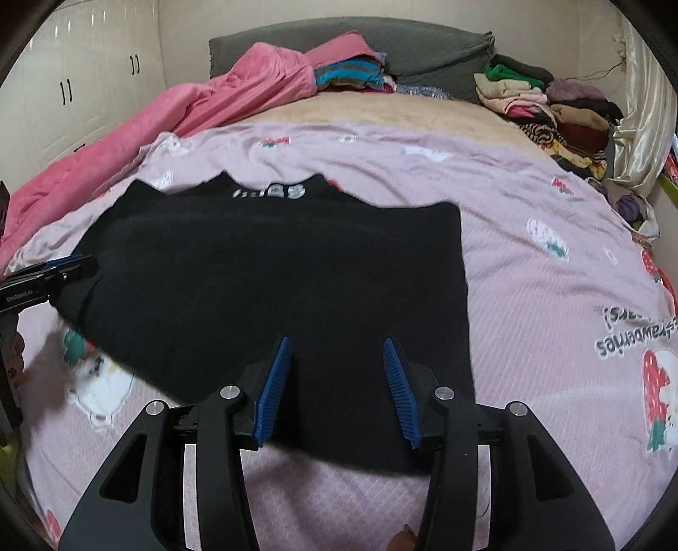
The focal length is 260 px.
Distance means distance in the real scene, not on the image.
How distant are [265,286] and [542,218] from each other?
0.36 m

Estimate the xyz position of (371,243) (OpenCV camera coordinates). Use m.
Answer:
(0.026, -0.026, 0.195)

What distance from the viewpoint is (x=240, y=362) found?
0.14 meters

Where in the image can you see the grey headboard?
[424, 47]

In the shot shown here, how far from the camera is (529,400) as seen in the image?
4.76 inches

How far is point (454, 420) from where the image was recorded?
6.2cm

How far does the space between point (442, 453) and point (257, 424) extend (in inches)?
2.06

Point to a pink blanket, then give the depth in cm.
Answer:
[204,115], 67.5 cm

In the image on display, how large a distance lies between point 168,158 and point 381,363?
58.3cm

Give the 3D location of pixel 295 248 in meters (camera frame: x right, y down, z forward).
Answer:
(-0.032, -0.023, 0.197)

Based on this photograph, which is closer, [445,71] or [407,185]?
[407,185]

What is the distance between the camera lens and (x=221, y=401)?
69mm

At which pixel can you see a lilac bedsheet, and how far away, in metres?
(551, 305), 0.171 metres

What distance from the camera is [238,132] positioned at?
1.770ft

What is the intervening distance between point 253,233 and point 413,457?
19.9 centimetres

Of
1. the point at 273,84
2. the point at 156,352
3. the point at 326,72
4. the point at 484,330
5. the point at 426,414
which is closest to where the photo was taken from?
the point at 426,414

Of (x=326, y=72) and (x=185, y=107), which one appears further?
(x=326, y=72)

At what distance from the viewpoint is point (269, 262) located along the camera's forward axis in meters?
0.19

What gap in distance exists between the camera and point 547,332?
15.4 cm

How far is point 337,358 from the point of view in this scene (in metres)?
0.14
